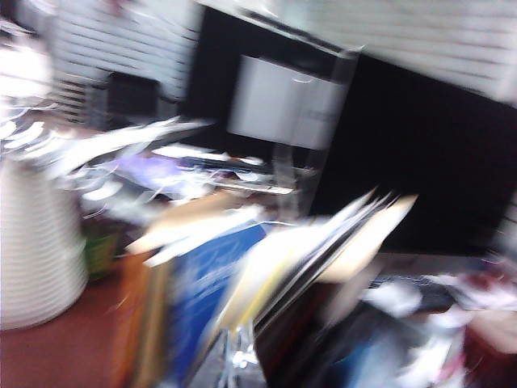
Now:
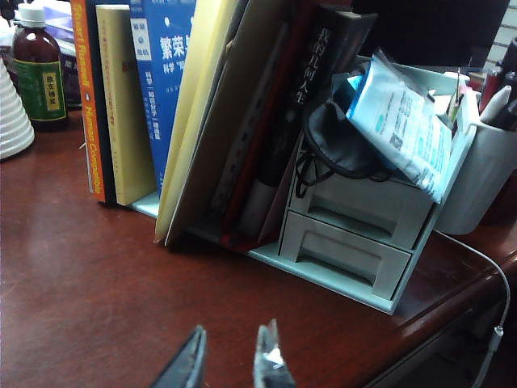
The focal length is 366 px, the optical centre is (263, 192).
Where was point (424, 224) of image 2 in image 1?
out of view
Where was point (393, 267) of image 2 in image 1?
out of view
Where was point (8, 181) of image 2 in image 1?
[45, 350]
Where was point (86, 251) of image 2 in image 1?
out of view
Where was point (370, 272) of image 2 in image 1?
out of view
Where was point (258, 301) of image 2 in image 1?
out of view
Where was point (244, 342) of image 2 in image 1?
out of view
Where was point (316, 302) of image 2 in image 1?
out of view
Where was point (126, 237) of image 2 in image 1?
out of view
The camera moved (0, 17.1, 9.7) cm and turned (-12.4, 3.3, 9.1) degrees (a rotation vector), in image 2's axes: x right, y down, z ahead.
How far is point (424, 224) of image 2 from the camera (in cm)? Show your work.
Match in image 1: out of view, so can't triangulate
Estimated depth ~ 30.8 cm
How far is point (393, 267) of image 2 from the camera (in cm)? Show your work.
Match in image 1: out of view, so can't triangulate
Estimated depth ~ 33.3 cm
